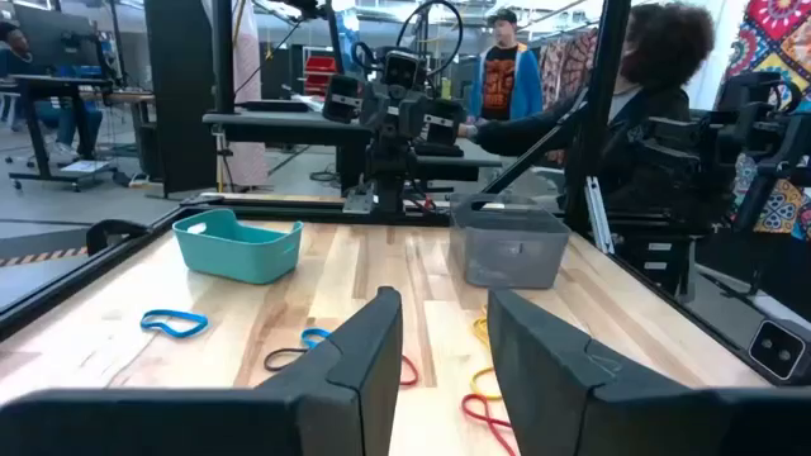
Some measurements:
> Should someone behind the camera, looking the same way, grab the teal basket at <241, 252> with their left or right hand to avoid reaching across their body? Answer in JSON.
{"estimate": "left"}
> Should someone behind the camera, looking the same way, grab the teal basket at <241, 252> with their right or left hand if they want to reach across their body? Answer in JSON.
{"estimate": "right"}
